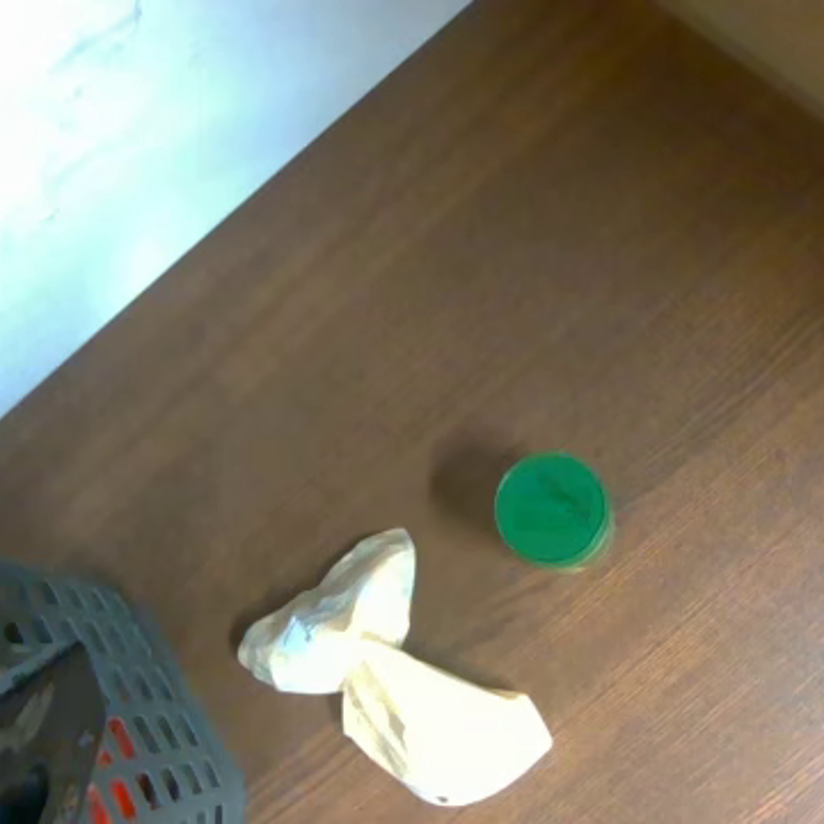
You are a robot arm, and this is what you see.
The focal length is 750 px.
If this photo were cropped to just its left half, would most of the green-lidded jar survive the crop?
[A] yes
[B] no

B

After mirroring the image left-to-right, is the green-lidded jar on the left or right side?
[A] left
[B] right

A

